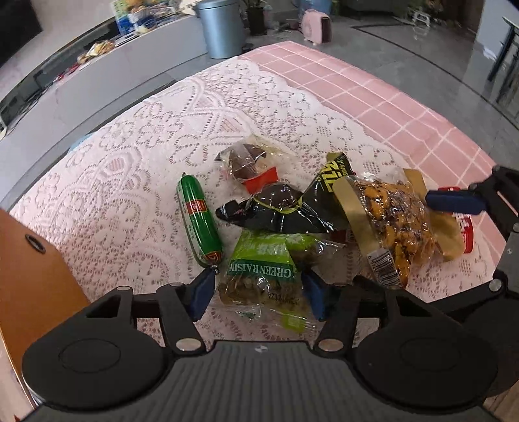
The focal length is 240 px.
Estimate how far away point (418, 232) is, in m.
0.13
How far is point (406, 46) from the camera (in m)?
1.29
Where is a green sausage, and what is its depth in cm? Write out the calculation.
Position in the image: (199, 223)
Endpoints: (184, 224), (211, 215)
Apparent span = √((211 - 184)² + (224 - 215)²) = 28 px
Actual span ≈ 2.1 cm
Distance = focal length × actual span / apparent span = 240 × 2.1 / 28 = 18.0 cm
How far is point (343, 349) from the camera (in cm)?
5.7
